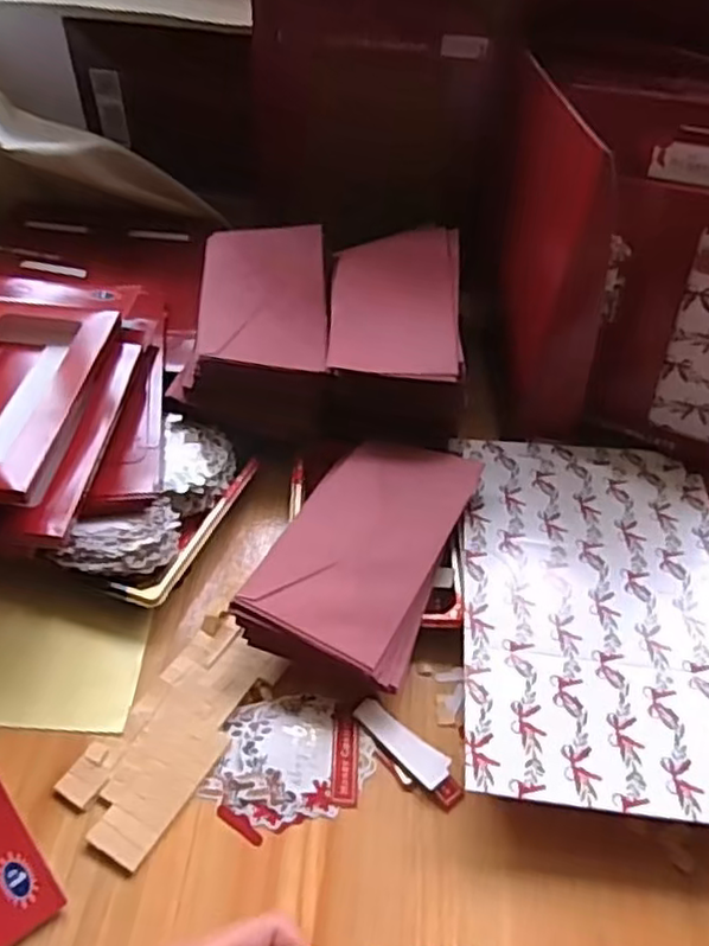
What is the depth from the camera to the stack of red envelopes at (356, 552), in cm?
51.1
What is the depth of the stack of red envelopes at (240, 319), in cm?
62.1
